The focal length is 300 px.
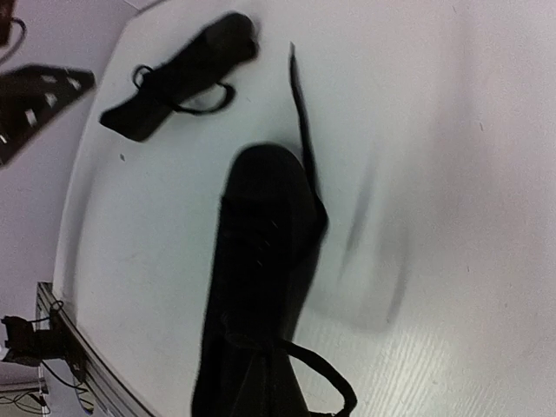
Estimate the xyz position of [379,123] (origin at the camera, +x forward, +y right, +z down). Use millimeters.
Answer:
(238, 92, -73)

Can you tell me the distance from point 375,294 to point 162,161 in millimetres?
315

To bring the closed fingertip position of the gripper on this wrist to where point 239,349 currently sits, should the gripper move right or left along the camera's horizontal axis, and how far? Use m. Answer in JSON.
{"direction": "left", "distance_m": 0.028}

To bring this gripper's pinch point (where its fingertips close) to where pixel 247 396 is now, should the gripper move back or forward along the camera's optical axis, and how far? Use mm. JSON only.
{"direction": "back", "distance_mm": 28}

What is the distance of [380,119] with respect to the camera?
238 millimetres

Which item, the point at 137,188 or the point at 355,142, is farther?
the point at 137,188

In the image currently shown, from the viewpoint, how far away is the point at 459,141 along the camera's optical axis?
0.656 ft

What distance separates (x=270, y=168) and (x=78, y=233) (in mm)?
482

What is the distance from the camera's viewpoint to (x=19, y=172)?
0.497 metres

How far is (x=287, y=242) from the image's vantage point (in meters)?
0.227

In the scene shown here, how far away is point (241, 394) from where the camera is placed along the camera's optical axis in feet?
0.218

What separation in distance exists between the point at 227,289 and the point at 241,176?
0.305 feet

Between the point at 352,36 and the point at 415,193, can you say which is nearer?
the point at 415,193

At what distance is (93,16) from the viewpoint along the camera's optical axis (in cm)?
54.7

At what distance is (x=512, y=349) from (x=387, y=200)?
0.157 m

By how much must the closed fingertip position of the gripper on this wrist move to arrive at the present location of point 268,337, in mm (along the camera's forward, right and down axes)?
(128, -4, 50)

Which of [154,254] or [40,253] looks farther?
[40,253]

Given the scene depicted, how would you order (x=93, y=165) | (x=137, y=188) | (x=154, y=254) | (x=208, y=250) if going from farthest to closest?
1. (x=93, y=165)
2. (x=137, y=188)
3. (x=154, y=254)
4. (x=208, y=250)

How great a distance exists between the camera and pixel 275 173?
234 millimetres

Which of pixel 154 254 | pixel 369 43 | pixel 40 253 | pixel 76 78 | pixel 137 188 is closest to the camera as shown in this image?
pixel 76 78

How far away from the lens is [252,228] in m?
0.232

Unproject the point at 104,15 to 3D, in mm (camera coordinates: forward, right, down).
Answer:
(569, -424, -492)

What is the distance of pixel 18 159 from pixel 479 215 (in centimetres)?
78.0

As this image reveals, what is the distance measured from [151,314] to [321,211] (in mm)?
261

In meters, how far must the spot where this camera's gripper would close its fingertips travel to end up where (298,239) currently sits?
0.138

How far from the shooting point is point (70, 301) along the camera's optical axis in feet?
1.663

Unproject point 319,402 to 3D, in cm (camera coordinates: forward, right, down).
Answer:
(22.3, 4.2, 17.0)
